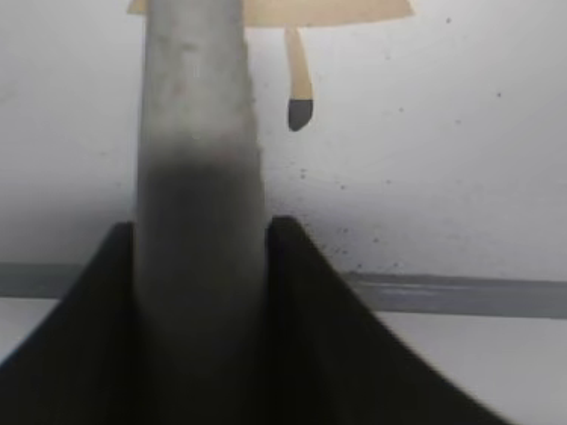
Query: Check the photo: how much farther is the spot at column 548, row 401 than the spot at column 321, row 294, in millimeters? Answer in JSON.
Result: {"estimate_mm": 79}
Query: Determine whether the spot at column 68, row 363 or the spot at column 106, row 227 is closer to the camera. Answer in JSON.
Result: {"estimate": "spot at column 68, row 363"}
Query: In this picture, how far from the camera is the spot at column 121, row 403, in millimeters? Answer in JSON.
Result: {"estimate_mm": 90}
Query: Estimate the distance between the camera and the spot at column 118, row 55. Give it in millimeters. Answer in JSON.
Result: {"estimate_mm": 160}
